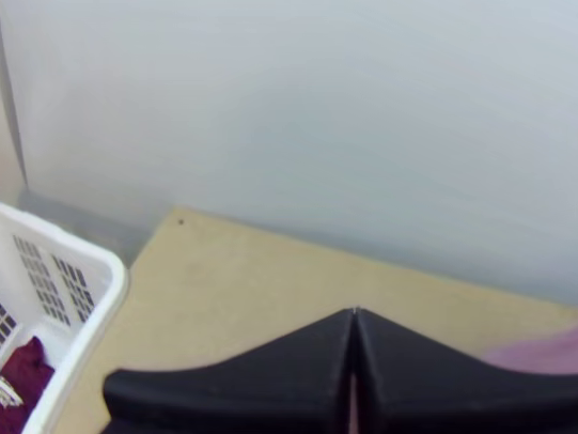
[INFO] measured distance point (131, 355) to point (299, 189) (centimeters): 27.5
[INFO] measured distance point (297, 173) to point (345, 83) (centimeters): 12.7
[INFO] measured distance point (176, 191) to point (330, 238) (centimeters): 22.3
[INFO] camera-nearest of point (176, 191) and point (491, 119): point (491, 119)
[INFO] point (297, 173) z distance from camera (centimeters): 44.1
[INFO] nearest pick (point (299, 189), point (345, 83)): point (345, 83)
